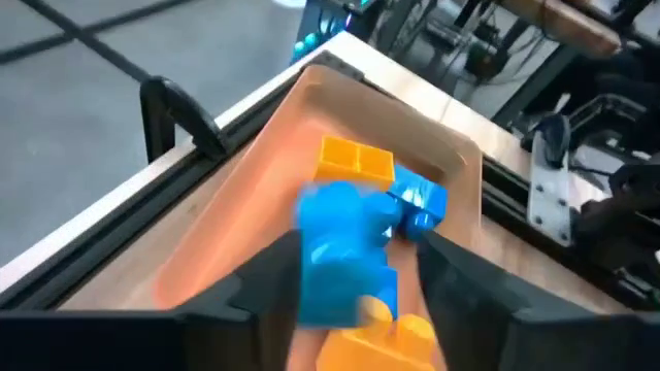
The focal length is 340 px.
the point at (383, 144) depth (from camera) - 367 millimetres.
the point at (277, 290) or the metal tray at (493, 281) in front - Not in view.
distance from camera to the point at (192, 82) - 1552 millimetres.
estimated 3D distance, the point at (28, 30) to the orange tray at (258, 195) - 1848 millimetres.
